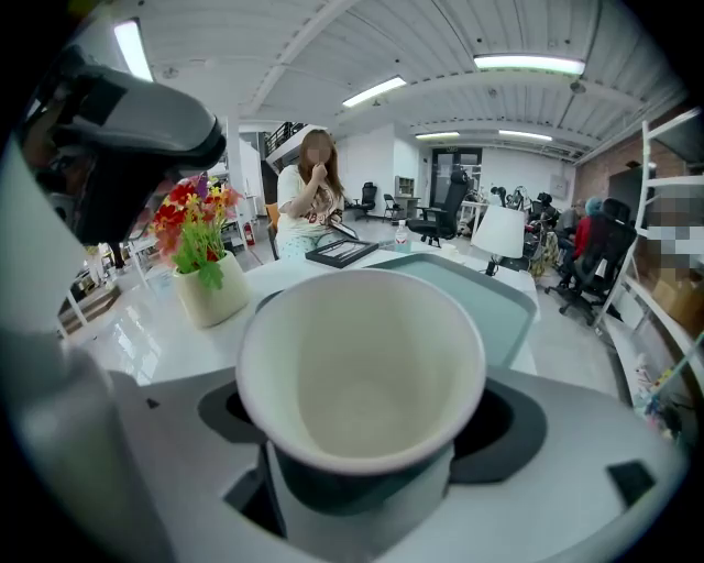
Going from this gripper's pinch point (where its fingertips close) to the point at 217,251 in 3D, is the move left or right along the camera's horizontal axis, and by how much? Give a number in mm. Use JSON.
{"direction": "left", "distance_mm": 189}

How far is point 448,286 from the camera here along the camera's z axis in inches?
9.89

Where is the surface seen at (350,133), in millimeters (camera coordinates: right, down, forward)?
(-209, -4406, 4016)

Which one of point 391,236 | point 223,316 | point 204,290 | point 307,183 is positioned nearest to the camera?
point 204,290

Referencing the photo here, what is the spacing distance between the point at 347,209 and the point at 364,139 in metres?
2.188

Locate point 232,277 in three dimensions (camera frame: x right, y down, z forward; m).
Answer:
(-0.168, -0.005, 0.194)

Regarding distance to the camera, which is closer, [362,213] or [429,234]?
[429,234]

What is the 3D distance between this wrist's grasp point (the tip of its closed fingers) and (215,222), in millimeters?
235

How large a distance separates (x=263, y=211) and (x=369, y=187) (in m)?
3.434

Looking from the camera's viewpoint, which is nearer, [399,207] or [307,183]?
[307,183]

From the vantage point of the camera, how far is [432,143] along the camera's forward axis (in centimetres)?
429.9

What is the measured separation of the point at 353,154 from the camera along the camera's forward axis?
14.160 ft

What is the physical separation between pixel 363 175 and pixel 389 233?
2.332 metres

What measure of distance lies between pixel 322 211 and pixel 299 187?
0.642 ft

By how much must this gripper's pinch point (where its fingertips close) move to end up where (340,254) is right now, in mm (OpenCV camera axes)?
(-31, -112, 262)

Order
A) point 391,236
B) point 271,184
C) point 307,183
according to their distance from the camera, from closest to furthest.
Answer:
point 307,183 < point 391,236 < point 271,184

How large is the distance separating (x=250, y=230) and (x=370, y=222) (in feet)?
10.426

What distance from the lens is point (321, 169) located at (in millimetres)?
814

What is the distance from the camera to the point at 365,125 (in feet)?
11.646

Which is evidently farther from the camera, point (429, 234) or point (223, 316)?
point (429, 234)

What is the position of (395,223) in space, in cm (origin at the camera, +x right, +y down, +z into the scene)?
(101.9, -153.6, 427.1)

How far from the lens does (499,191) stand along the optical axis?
2.463 m

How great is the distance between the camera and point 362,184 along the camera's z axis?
464.4 cm

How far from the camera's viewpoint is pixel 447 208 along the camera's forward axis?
172.5 centimetres

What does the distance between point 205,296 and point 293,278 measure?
15.2 cm

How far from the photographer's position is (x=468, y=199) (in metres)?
2.559
